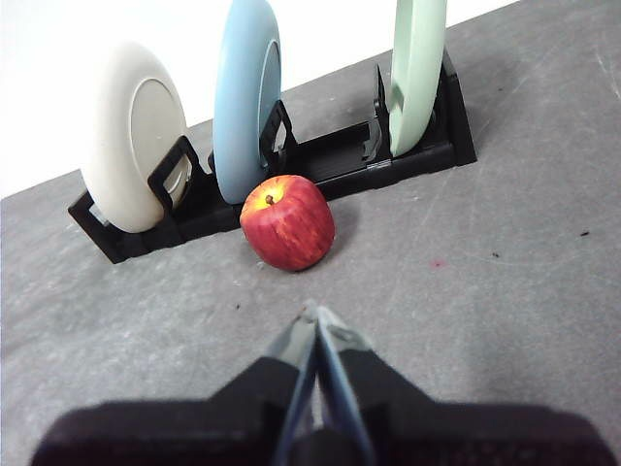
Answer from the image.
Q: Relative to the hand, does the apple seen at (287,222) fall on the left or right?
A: left
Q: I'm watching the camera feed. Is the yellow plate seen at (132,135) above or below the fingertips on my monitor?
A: Above
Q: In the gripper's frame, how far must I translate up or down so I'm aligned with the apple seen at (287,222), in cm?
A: down 4
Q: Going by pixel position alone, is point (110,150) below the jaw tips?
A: No
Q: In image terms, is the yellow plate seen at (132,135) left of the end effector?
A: Yes
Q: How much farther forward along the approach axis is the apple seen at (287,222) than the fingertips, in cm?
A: 18
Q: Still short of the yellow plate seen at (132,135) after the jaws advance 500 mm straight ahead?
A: No
